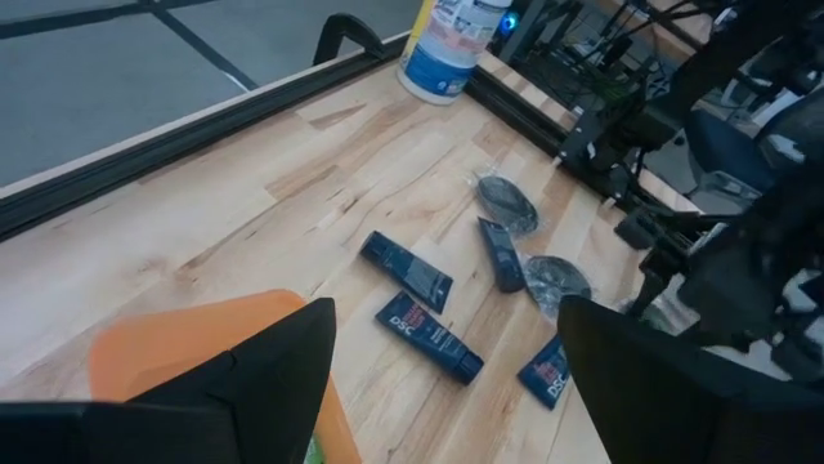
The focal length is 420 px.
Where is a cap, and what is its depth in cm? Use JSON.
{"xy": [465, 371], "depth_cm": 36.8}
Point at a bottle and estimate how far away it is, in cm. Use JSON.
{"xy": [456, 25], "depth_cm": 55.1}
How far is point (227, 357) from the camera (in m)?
0.071
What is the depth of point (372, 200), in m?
0.477
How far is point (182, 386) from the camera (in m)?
0.062
